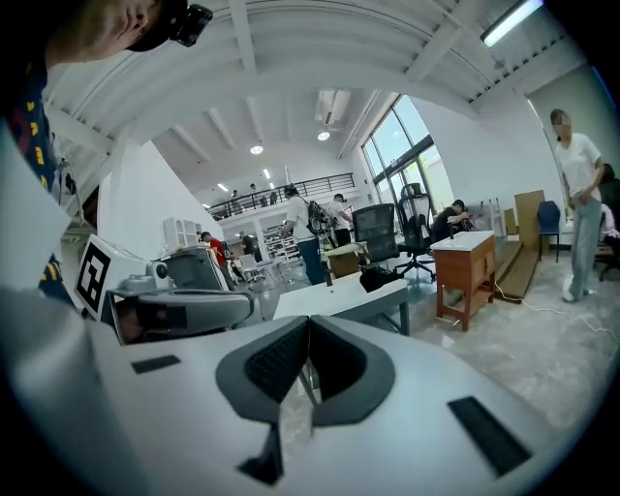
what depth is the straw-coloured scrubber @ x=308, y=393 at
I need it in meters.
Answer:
I can't spot any straw-coloured scrubber.
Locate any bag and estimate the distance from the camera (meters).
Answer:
x=381, y=277, 0.81 m
